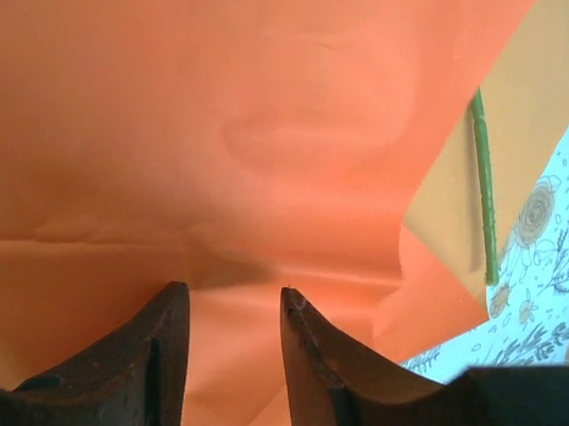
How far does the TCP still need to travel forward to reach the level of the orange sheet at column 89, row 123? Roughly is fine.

Approx. 1 inch.

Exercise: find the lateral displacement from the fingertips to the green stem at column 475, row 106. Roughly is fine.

Right: 4 inches.

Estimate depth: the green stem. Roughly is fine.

Approx. 9 inches.

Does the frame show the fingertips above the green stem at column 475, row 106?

No.

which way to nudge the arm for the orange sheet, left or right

Left.

